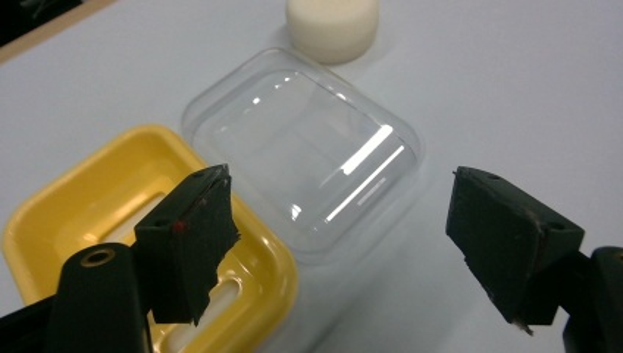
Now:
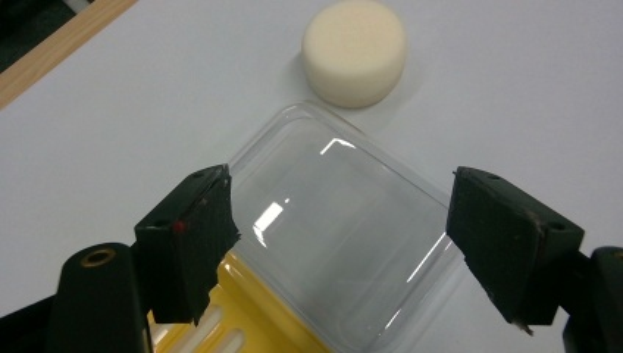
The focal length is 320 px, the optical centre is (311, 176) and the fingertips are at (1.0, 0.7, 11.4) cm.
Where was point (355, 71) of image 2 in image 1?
[329, 19]
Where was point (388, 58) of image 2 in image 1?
[361, 9]
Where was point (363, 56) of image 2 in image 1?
[338, 8]
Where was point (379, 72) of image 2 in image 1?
[353, 23]
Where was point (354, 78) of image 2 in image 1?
[328, 26]
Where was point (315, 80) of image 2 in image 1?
[294, 32]
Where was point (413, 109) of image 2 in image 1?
[385, 66]
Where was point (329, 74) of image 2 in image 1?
[306, 22]
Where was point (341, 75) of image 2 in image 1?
[316, 23]
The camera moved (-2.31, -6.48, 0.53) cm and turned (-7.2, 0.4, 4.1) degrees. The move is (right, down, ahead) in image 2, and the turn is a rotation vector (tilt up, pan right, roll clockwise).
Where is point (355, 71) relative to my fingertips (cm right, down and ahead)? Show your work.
In image 1: (329, 19)
Lens distortion: small
Corrected for the turn = (329, 19) rotated by (7.2, -0.4, -4.1) degrees = (314, -35)
Disparity in y = -35 - 71 = -106 px
Pixels from centre = -35 - 176 = -211 px
Depth = (focal length * move down - pixels from centre * move ahead) / disparity = (320 * (-6.48) - (-211) * 0.53) / (-106) = (-2073.6 - (-111.83)) / (-106) = -1961.77 / (-106) = 18.5 cm
Right of the camera = (x - centre x) * depth / focal length = (355 - 311) * 18.5 / 320 = 2.5 cm
Down from the camera = (y - centre y) * depth / focal length = (71 - 176) * 18.5 / 320 = -6.1 cm
Offset = (right, down, depth) - fingertips = (2.5, -6.1, 18.5) - (1.0, 0.7, 11.4) = (1.5, -6.8, 7.1) cm
Between the fingers? no
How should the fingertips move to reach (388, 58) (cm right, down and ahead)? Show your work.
In image 1: (361, 9)
Lens distortion: small
Corrected for the turn = (361, 9) rotated by (7.2, -0.4, -4.1) degrees = (348, -49)
Disparity in y = -49 - 58 = -107 px
Pixels from centre = -49 - 176 = -225 px
Depth = (focal length * move down - pixels from centre * move ahead) / disparity = (320 * (-6.48) - (-225) * 0.53) / (-107) = (-2073.6 - (-119.25)) / (-107) = -1954.35 / (-107) = 18.3 cm
Right of the camera = (x - centre x) * depth / focal length = (388 - 311) * 18.3 / 320 = 4.4 cm
Down from the camera = (y - centre y) * depth / focal length = (58 - 176) * 18.3 / 320 = -6.7 cm
Offset = (right, down, depth) - fingertips = (4.4, -6.7, 18.3) - (1.0, 0.7, 11.4) = (3.4, -7.4, 6.9) cm
Between the fingers? no
